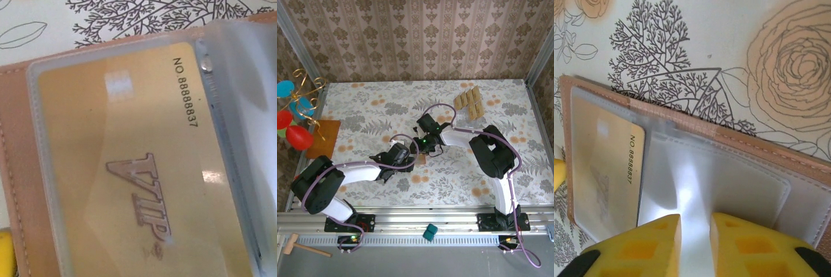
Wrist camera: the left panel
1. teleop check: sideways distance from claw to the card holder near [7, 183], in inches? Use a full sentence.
The side offset from the fingertips to the card holder near [7, 183] works out to 1.9 in left.
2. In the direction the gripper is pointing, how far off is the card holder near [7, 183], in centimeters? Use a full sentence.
The forward distance from the fingertips along the gripper's pointing direction to the card holder near [7, 183] is 1.1 cm.
